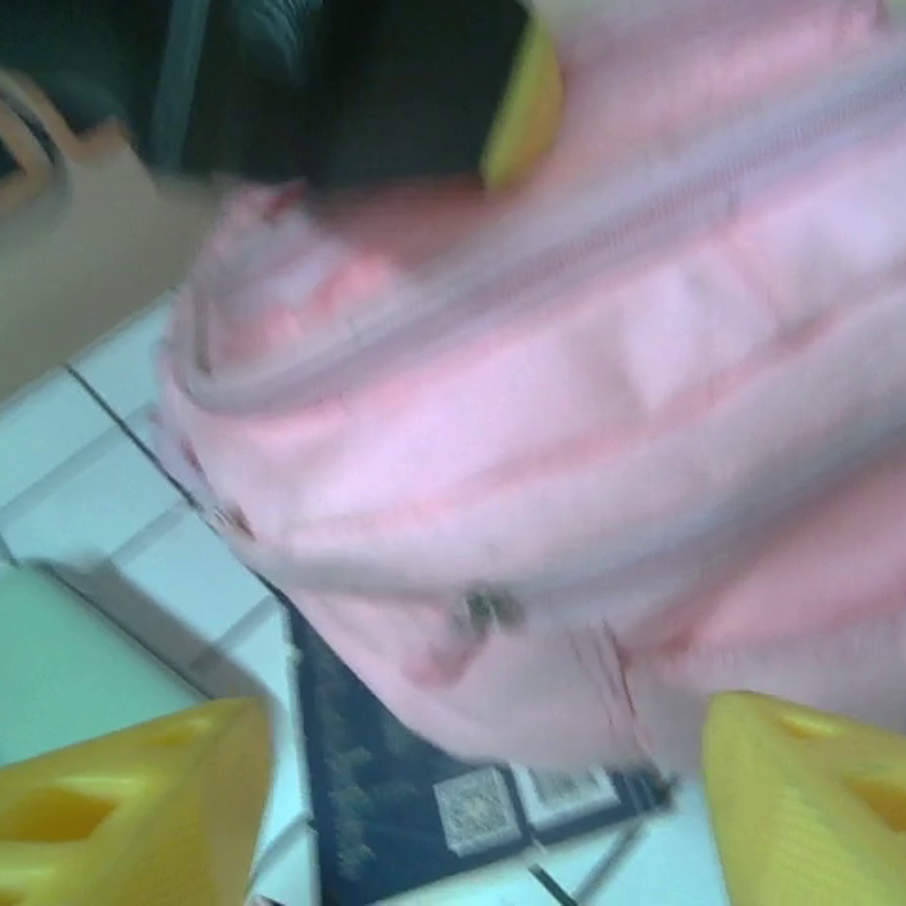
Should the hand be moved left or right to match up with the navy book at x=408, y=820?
left
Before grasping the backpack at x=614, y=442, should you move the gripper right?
yes
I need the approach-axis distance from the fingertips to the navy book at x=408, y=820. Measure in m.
0.125 meters
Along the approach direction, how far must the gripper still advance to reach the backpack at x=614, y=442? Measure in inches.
3.0 inches
